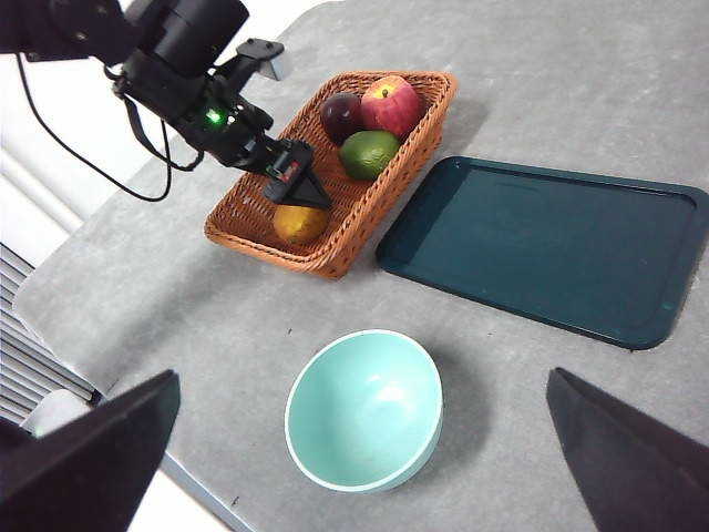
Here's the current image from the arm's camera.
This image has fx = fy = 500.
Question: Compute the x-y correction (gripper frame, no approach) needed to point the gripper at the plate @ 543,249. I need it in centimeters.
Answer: Right 15.9 cm and down 7.7 cm.

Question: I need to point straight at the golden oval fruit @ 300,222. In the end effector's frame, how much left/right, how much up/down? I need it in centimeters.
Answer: Left 6.7 cm and down 7.8 cm.

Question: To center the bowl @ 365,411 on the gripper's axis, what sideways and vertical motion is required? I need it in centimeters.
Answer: Right 0.1 cm and down 18.4 cm.

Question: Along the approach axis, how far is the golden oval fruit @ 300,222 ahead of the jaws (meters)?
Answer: 0.408 m.

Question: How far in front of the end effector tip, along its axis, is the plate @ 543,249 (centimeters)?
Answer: 31.4 cm.

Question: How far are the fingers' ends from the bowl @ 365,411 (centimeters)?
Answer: 29.3 cm.

